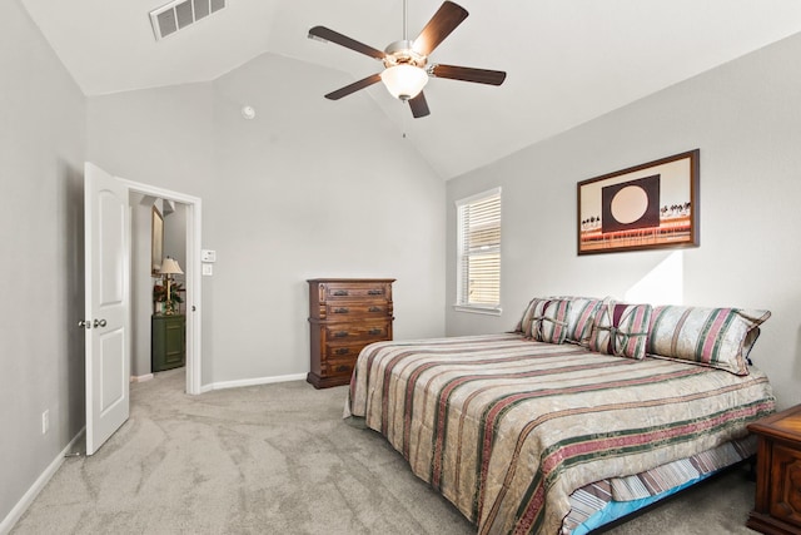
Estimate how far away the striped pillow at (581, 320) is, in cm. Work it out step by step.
Opposite edges: (587, 297), (575, 343)
Real size ~ 36.6 cm
Size in pixels = sqrt((587 - 575)**2 + (343 - 297)**2) = 48 px
Focal length ~ 400 px
Distance = focal length * real size / size in pixels = 400 * 36.6 / 48 = 305.0 cm
